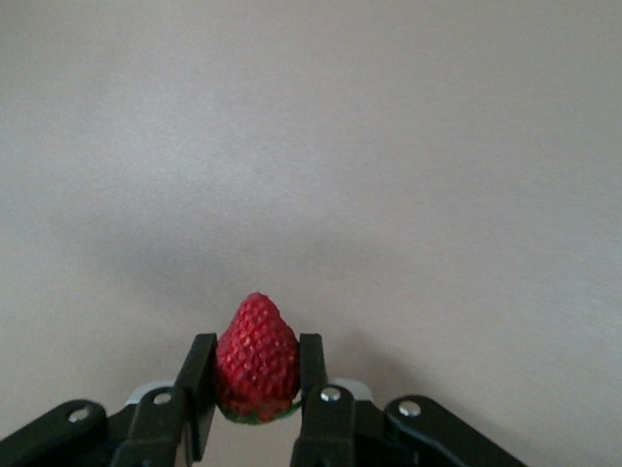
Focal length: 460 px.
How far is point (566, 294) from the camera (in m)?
0.174
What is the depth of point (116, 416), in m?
0.118
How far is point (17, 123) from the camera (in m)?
0.284
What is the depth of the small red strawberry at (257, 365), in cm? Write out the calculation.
Real size: about 3.9 cm
Endpoints: (257, 293), (257, 423)
Size in pixels = 423 - 293 = 130 px
Depth = focal length * real size / size in pixels = 460 * 3.9 / 130 = 13.8 cm
